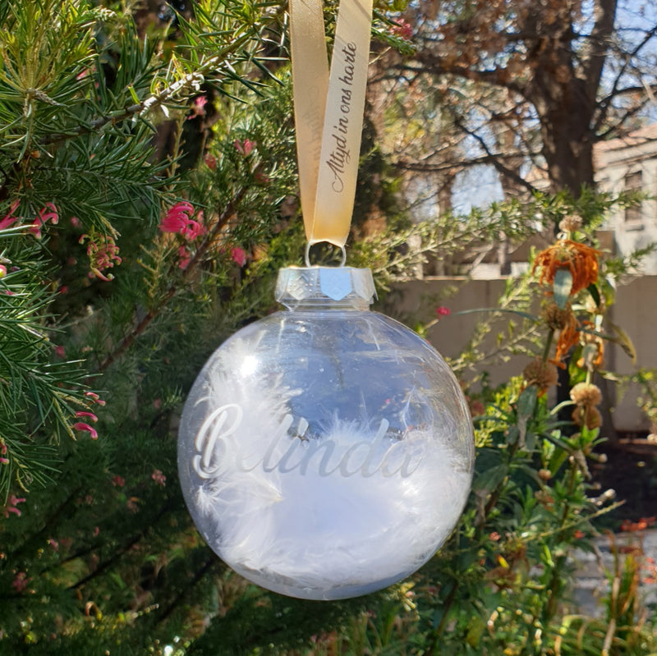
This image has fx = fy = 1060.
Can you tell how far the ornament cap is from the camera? 294 mm.
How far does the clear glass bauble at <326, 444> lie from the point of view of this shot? 265 mm.
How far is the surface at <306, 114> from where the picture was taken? 298 mm.
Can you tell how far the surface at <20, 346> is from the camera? 242 mm.
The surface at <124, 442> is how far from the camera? 391 mm.
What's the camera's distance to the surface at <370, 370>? 275 mm.
